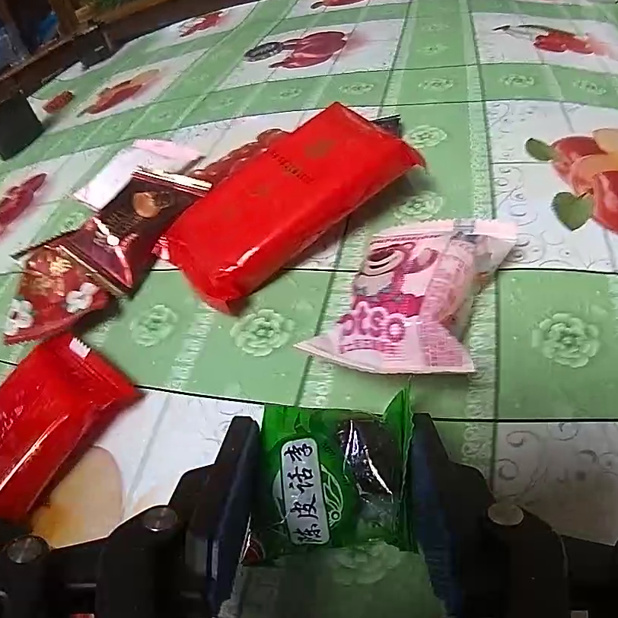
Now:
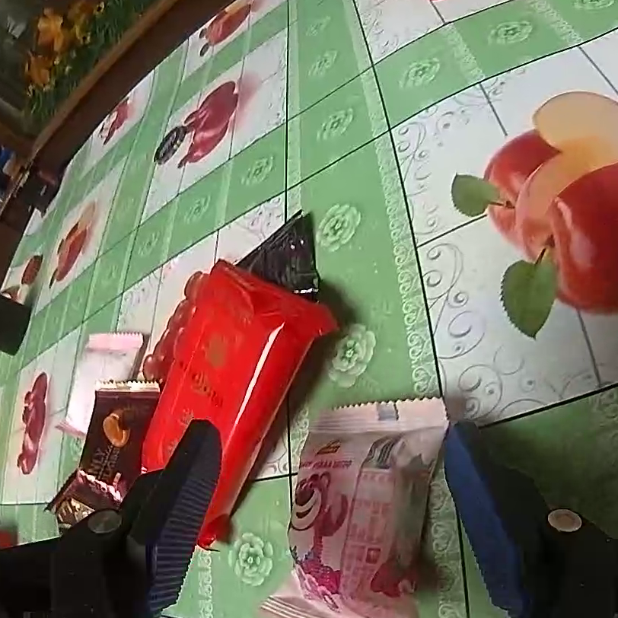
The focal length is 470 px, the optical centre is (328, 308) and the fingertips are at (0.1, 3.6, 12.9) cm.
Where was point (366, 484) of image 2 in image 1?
[455, 248]
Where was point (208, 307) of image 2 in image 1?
[320, 121]
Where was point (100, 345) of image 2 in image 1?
[147, 147]
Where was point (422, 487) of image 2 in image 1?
[482, 281]
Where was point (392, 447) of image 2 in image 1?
[474, 238]
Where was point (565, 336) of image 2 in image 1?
[594, 238]
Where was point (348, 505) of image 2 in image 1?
[437, 256]
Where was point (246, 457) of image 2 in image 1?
[300, 239]
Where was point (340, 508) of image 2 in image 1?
[429, 257]
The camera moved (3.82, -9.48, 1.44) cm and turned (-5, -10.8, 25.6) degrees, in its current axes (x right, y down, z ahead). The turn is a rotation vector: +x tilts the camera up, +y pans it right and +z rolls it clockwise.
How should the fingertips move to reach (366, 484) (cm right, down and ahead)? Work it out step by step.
Same point in image 1: (455, 248)
Lens distortion: small
With the camera's turn undone = (455, 248) rotated by (5, 10.8, -25.6) degrees = (504, 127)
Shift in y = 127 − 484 = -357 px
Pixels from centre = 127 − 308 = -181 px
Depth = (focal length × move down − pixels from centre × move ahead) ÷ shift = (470 × (-9.48) − (-181) × 1.44) ÷ (-357) = (-4455.6 − (-260.64)) ÷ (-357) = -4194.96 ÷ (-357) = 11.8 cm
Right of the camera ≈ 1.0 cm
Down from the camera ≈ 4.7 cm
Offset = (right, down, depth) − fingertips = (1.0, 4.7, 11.8) − (0.1, 3.6, 12.9) = (0.9, 1.1, -1.1) cm
Between the fingers? yes
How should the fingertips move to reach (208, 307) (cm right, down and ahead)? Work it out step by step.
Same point in image 1: (320, 121)
Lens distortion: small
With the camera's turn undone = (320, 121) rotated by (5, 10.8, -25.6) degrees = (315, 77)
Shift in y = 77 − 307 = -230 px
Pixels from centre = 77 − 308 = -231 px
Depth = (focal length × move down − pixels from centre × move ahead) ÷ shift = (470 × (-9.48) − (-231) × 1.44) ÷ (-230) = (-4455.6 − (-332.64)) ÷ (-230) = -4122.96 ÷ (-230) = 17.9 cm
Right of the camera = (x − centre x) × depth ÷ focal length = (208 − 328) × 17.9 ÷ 470 = -4.6 cm
Down from the camera = (y − centre y) × depth ÷ focal length = (307 − 308) × 17.9 ÷ 470 = 0.0 cm
Offset = (right, down, depth) − fingertips = (-4.6, 0.0, 17.9) − (0.1, 3.6, 12.9) = (-4.7, -3.6, 5.0) cm
Between the fingers? no
